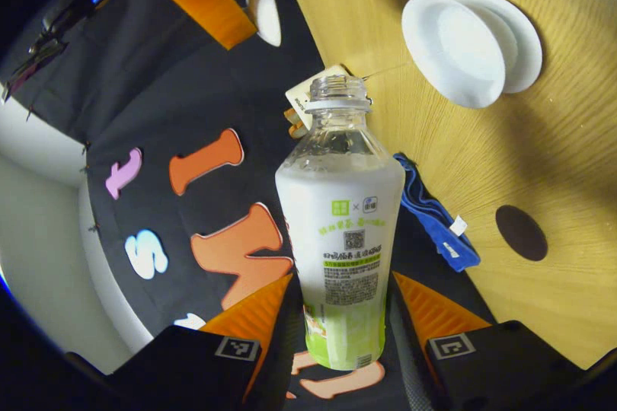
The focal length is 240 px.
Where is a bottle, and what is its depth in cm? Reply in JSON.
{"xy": [337, 176], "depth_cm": 8.6}
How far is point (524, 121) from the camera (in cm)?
13.9
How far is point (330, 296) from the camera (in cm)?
10.0
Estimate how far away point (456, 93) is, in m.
0.134
